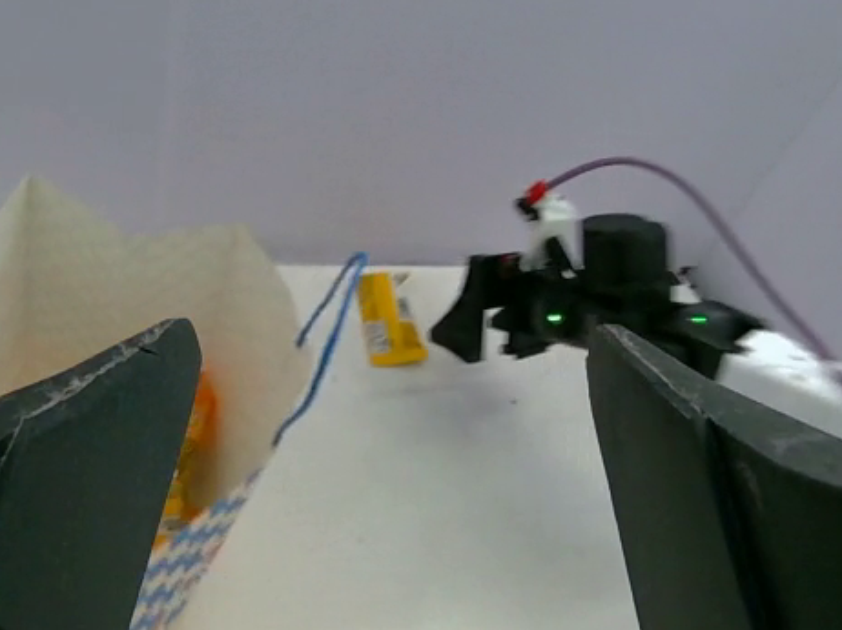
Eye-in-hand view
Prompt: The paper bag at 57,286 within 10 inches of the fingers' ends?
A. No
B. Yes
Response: A

